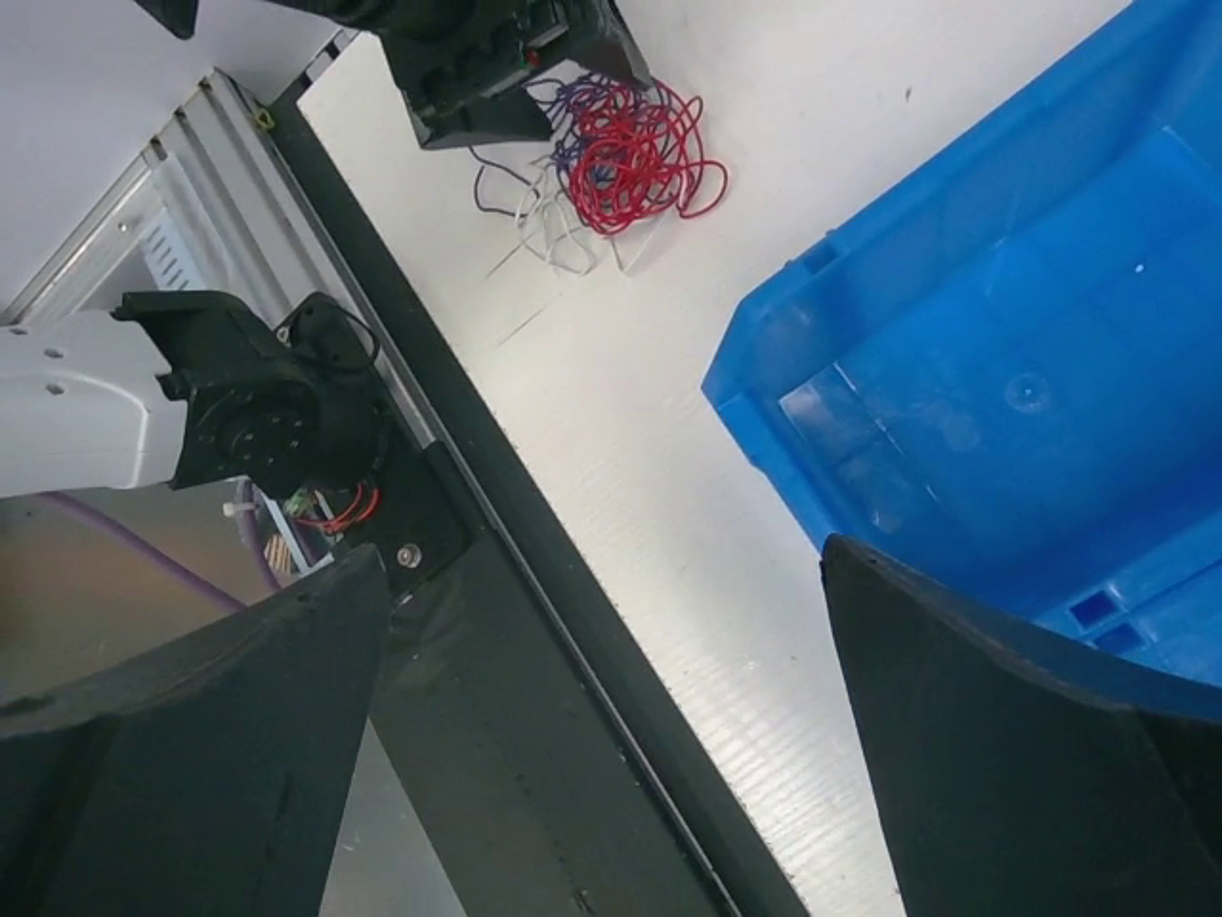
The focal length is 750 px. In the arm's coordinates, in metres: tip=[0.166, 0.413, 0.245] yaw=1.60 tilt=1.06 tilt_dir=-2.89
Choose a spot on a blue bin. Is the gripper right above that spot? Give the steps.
Blue bin: pixel (974, 386)
Where the gripper would land: (783, 562)
Error right in the image ≈ 0.089 m
Error up in the image ≈ 0.078 m
Image right, in the arm's axes = (cos(yaw), sin(yaw)) = (cos(1.60), sin(1.60)) = (-0.029, 1.000)
Image up, in the arm's axes = (-sin(yaw), cos(yaw)) = (-1.000, -0.029)
Move = error right · image right + error up · image up = 0.089 · (-0.029, 1.000) + 0.078 · (-1.000, -0.029) = (-0.081, 0.087) m
New position = tip + move = (0.166, 0.413) + (-0.081, 0.087) = (0.085, 0.500) m
Distance to move = √((-0.081)² + 0.087²) = 0.119 m
Lined up (within 0.02 m)? 0.119 ≥ 0.02, so no
